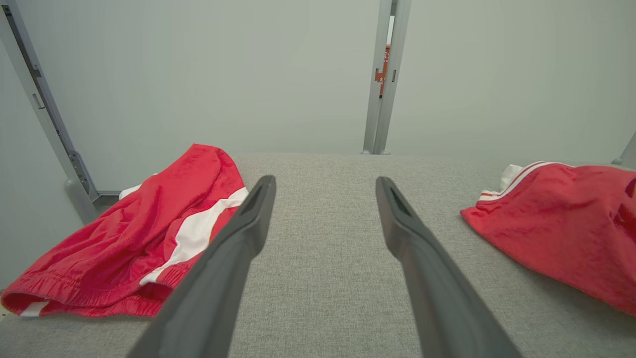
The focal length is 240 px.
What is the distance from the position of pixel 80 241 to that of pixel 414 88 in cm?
79.4

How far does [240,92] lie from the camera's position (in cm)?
71.5

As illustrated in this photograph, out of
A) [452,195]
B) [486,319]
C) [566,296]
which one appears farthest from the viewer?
[452,195]

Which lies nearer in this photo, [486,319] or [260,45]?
[486,319]

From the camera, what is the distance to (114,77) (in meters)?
0.675

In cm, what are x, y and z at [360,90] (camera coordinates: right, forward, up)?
(13.2, 72.7, 24.4)

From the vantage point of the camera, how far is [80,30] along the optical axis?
2.004ft

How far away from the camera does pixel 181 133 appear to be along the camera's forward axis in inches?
30.07

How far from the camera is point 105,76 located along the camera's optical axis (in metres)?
0.671

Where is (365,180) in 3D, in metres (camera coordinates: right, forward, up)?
(0.077, 0.387, -0.014)

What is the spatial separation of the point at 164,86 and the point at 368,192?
0.678 m

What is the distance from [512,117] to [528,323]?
795 mm

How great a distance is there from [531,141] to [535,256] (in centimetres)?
81.2

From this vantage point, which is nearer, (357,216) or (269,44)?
(357,216)

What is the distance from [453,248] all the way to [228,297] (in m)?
0.272

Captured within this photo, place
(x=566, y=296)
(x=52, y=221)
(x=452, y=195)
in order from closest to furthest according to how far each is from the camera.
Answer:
(x=566, y=296) → (x=452, y=195) → (x=52, y=221)

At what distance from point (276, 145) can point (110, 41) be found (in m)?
0.528

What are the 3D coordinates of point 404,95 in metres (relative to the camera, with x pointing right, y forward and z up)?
(0.266, 0.735, 0.232)

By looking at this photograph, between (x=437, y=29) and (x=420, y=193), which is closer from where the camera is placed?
(x=420, y=193)

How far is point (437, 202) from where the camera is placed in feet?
1.111

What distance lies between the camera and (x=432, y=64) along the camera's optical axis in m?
0.694

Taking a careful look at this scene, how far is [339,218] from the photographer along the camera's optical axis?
0.305 m

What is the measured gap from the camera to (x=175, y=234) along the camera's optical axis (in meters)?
0.246
